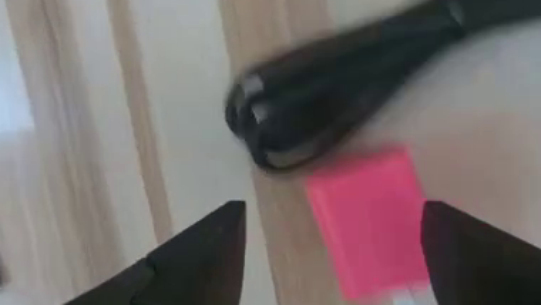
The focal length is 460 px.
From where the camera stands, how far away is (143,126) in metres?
0.176

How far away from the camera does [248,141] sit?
148 mm

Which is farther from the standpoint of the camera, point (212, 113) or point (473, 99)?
point (212, 113)

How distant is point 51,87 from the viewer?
0.597 ft

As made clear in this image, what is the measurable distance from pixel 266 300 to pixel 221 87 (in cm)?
8.1

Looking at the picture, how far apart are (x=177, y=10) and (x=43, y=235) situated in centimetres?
10.8

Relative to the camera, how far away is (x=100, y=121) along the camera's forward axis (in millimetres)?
180

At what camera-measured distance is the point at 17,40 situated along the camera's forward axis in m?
0.182

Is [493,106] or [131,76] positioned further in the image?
[131,76]

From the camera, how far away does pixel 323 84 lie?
140 millimetres

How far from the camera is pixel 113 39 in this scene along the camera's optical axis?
0.567 feet

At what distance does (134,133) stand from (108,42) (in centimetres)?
3.5

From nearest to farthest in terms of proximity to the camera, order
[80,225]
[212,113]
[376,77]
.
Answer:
[376,77] < [212,113] < [80,225]

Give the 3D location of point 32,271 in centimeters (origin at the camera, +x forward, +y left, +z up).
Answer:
(19.9, 10.0, -5.0)

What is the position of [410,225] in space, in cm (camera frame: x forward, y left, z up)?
(12.8, -3.9, -2.0)

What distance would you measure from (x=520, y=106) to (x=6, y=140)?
0.193 m

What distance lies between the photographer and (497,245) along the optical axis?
7.9 centimetres
